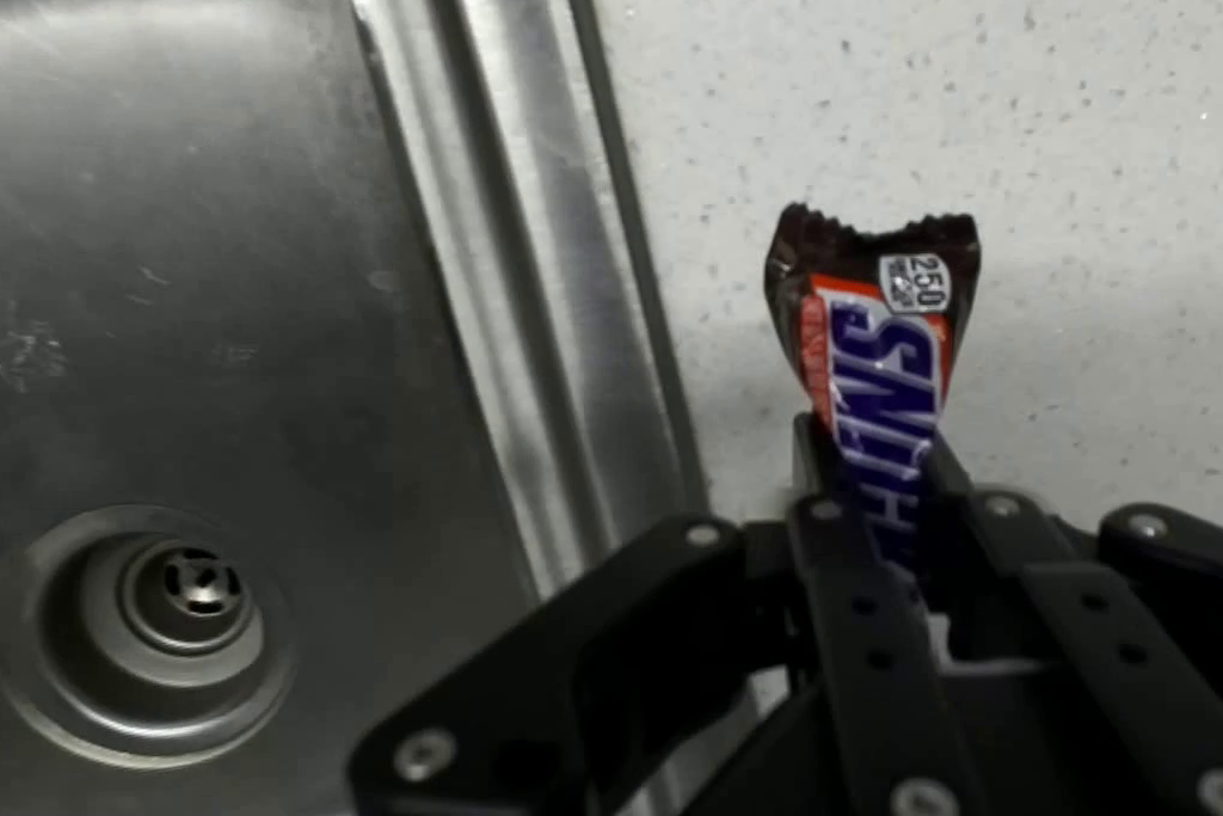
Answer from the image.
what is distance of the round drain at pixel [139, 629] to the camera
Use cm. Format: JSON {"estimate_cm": 36.8}
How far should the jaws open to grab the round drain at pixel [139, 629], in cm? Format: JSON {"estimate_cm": 11.1}
